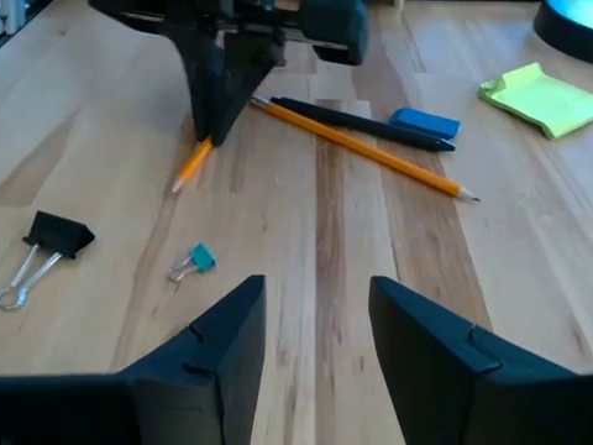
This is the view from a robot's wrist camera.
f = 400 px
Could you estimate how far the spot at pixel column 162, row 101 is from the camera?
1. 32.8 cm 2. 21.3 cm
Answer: 1.
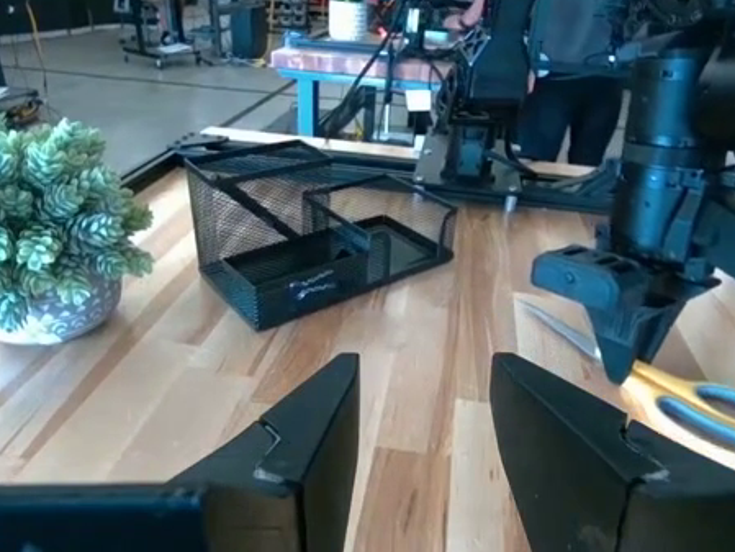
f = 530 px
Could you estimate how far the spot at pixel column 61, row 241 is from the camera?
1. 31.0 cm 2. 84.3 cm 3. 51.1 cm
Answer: 1.
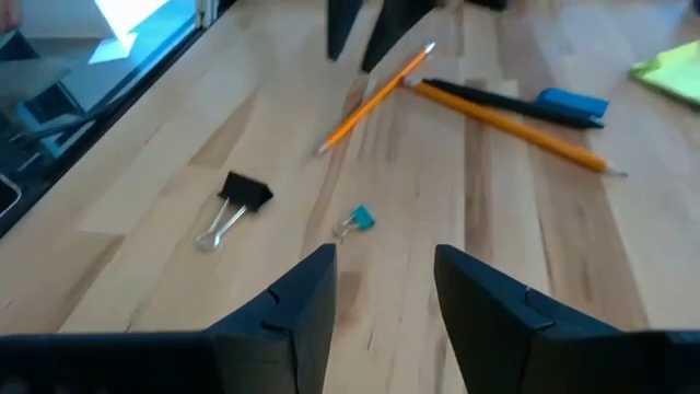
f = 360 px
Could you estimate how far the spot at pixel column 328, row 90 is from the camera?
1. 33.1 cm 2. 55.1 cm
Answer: 1.
